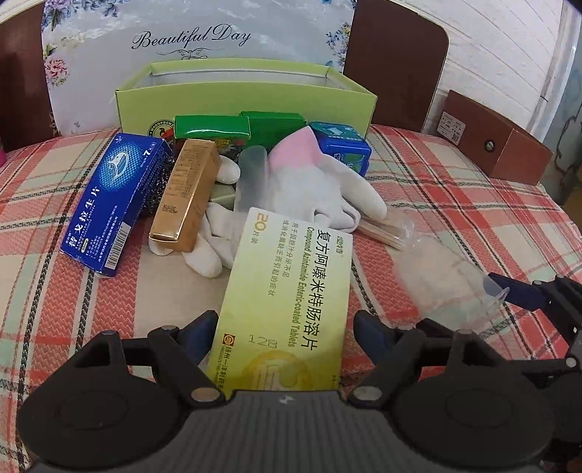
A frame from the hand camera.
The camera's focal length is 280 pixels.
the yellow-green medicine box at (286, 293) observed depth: 0.130 metres
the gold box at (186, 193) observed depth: 0.174 metres
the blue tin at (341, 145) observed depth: 0.245 metres
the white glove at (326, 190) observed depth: 0.222 metres
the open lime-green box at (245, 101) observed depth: 0.241 metres
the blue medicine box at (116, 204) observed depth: 0.164 metres
